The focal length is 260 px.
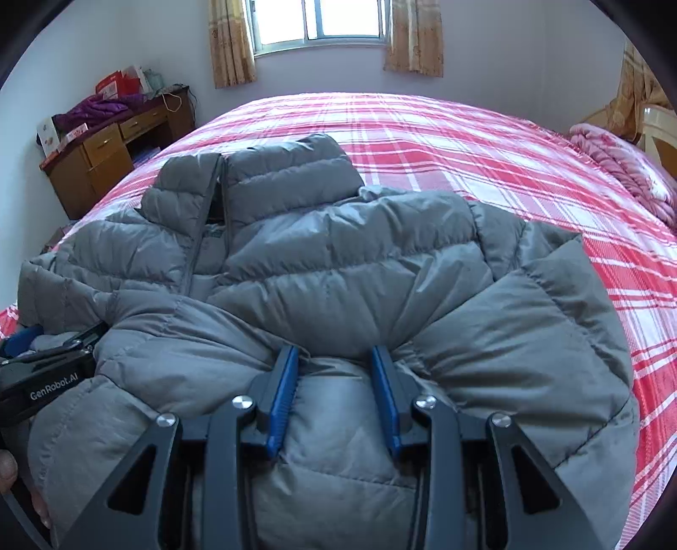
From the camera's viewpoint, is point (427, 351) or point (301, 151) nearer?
point (427, 351)

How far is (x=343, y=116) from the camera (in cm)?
46.0

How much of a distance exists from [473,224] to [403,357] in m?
0.10

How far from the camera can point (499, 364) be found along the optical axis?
0.09 meters

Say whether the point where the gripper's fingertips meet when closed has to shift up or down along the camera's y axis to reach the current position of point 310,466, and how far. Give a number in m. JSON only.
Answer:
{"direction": "down", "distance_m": 0.027}

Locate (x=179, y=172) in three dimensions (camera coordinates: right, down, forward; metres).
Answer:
(-0.130, -0.101, 0.181)

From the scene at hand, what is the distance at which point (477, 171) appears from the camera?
0.26m

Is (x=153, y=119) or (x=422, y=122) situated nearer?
(x=422, y=122)

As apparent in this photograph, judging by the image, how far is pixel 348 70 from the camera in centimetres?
132.2

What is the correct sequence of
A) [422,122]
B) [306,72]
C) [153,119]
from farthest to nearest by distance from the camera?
[306,72]
[153,119]
[422,122]

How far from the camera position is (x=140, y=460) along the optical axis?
0.150 ft

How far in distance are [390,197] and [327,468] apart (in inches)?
5.91

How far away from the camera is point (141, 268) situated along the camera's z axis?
0.14 m

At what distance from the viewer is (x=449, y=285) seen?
0.399ft

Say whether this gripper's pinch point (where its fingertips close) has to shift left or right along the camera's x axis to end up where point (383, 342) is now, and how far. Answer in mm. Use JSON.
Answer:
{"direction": "right", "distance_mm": 24}

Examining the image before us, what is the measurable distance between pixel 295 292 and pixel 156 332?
80mm

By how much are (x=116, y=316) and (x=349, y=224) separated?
0.515 feet

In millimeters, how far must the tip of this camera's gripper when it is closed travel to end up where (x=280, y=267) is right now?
56

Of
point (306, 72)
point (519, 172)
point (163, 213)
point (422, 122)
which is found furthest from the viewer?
point (306, 72)

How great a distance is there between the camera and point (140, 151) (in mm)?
1233

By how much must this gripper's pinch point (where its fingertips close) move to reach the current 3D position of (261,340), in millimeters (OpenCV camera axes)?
(-35, -12, -8)

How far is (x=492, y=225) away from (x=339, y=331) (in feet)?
0.40

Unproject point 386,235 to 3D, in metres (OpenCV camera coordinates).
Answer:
(0.031, -0.030, 0.139)

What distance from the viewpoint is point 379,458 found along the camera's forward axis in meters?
0.07

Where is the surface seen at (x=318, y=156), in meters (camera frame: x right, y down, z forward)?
(-0.009, -0.103, 0.183)

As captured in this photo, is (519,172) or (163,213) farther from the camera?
(519,172)

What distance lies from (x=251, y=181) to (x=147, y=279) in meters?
0.10
